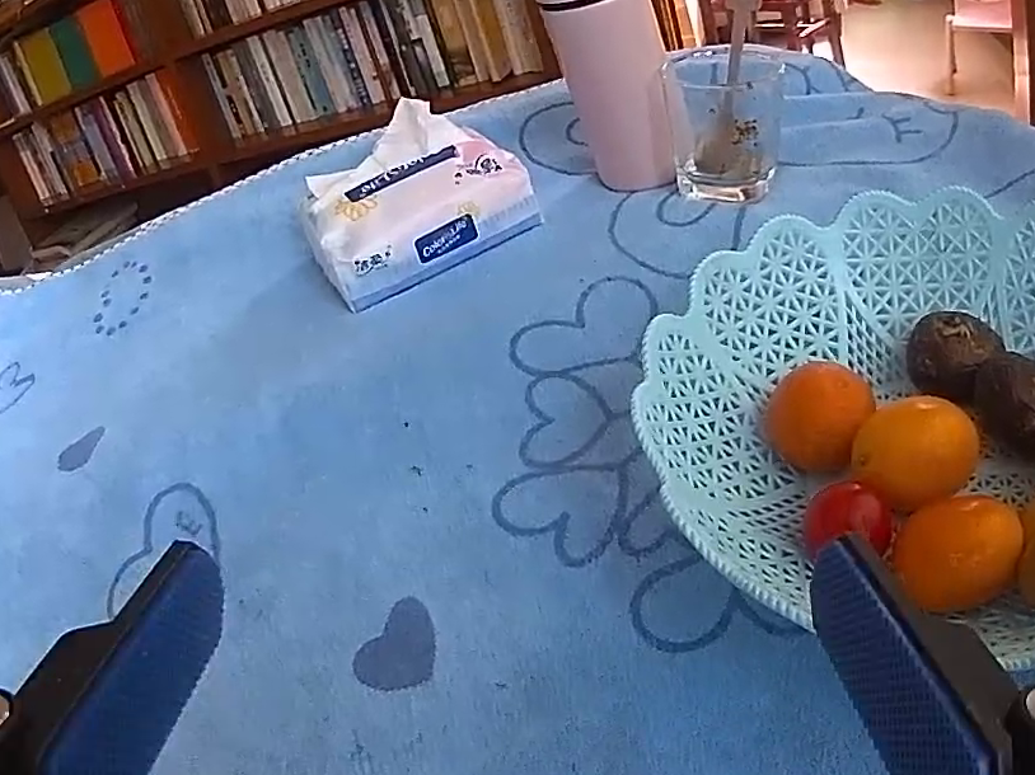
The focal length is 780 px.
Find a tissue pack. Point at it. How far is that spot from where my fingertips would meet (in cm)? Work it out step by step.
Where the fingertips would meet: pixel (514, 531), depth ≈ 13.1 cm
Tissue pack: pixel (435, 191), depth ≈ 44.1 cm
Ahead = object depth - fingertip depth = 44.1 - 13.1 = 31.0 cm
Right of the fingertips ≈ -4.6 cm
Down from the fingertips ≈ -11.2 cm
Total distance = sqrt(ahead^2 + right^2 + down^2) = sqrt(31.0^2 + (-4.6)^2 + (-11.2)^2) = 33.3 cm
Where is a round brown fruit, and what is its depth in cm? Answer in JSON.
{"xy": [1021, 398], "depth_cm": 22.3}
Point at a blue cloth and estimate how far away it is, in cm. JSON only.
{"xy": [492, 770], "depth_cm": 20.4}
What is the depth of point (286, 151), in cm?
161.1
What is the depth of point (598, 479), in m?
0.292
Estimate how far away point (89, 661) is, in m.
0.075
